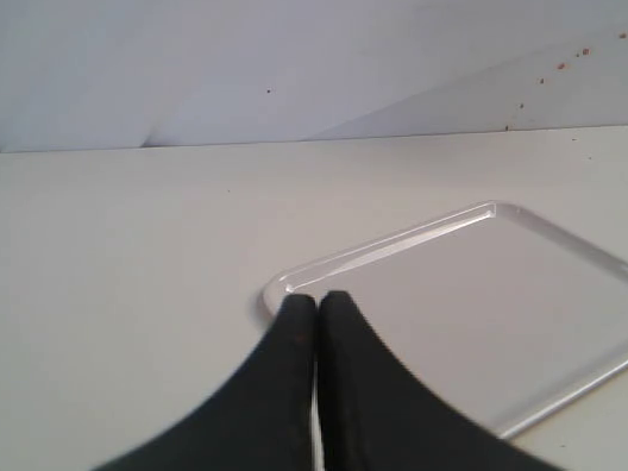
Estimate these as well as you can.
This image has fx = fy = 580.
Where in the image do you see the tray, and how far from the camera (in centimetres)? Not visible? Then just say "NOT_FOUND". column 506, row 301, 44.4 centimeters
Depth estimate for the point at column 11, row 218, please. About 57.0 centimeters.
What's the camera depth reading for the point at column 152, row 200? About 59.6 centimeters.
